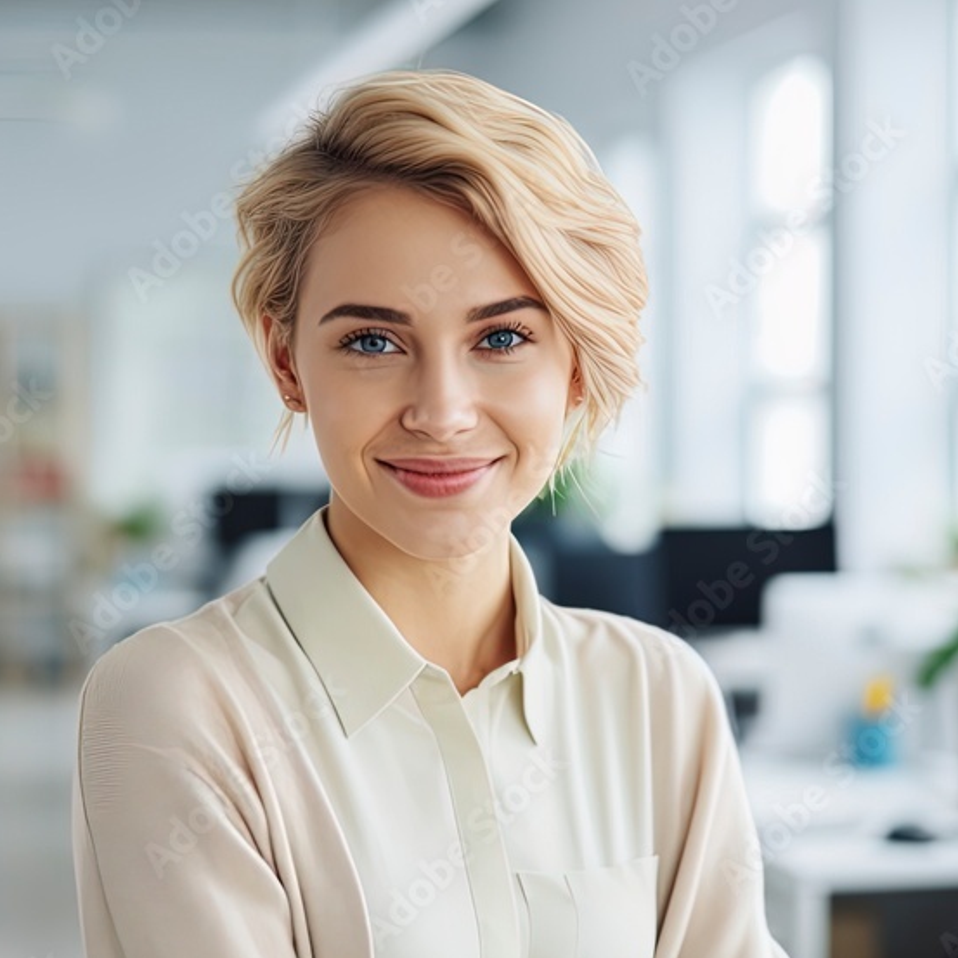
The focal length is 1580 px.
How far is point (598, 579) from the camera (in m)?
4.359
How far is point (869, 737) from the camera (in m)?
3.715
